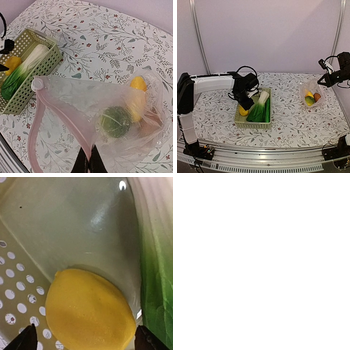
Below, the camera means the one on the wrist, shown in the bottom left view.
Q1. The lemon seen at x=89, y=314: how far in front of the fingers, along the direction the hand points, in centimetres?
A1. about 1.3 centimetres

